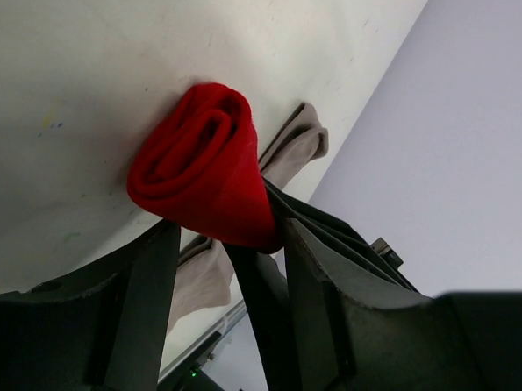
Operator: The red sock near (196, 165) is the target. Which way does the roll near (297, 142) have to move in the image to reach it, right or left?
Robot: Left.
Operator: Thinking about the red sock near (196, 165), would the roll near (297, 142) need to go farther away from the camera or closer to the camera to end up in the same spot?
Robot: Closer.
